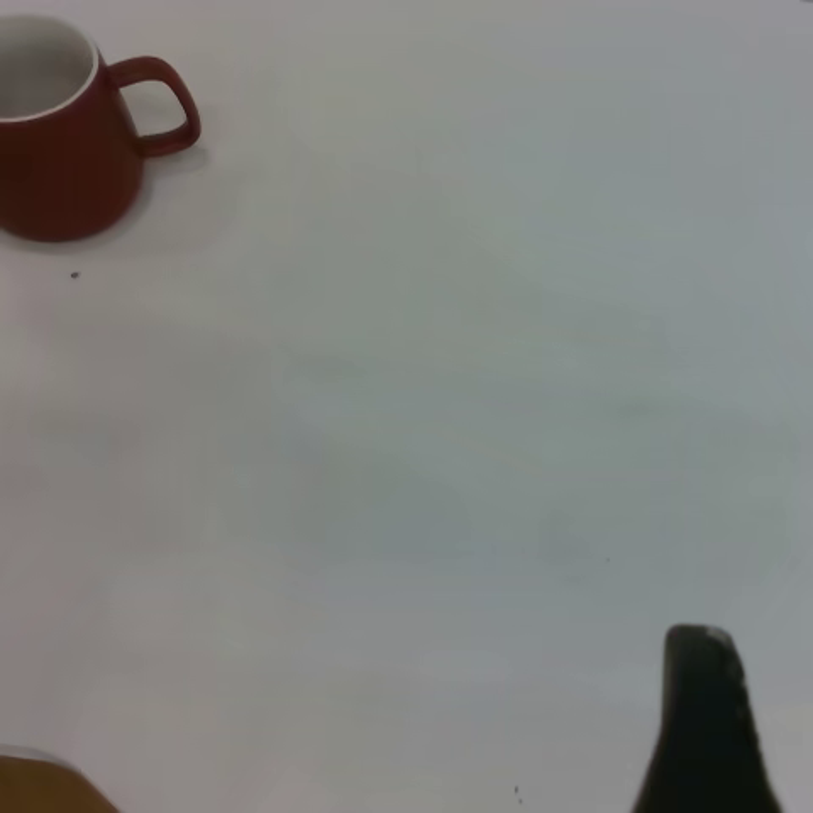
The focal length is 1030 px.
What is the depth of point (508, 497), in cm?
49.9
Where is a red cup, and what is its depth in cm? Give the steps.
Position in the image: (73, 151)
Endpoints: (99, 51), (99, 231)
Size in the image = 231 - 51 = 180 px
True size ≈ 9.0 cm
Distance from the camera = focal length · true size / size in the image = 1030 · 9.0 / 180 = 51.5 cm
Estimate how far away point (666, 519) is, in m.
0.50
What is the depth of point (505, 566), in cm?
48.2
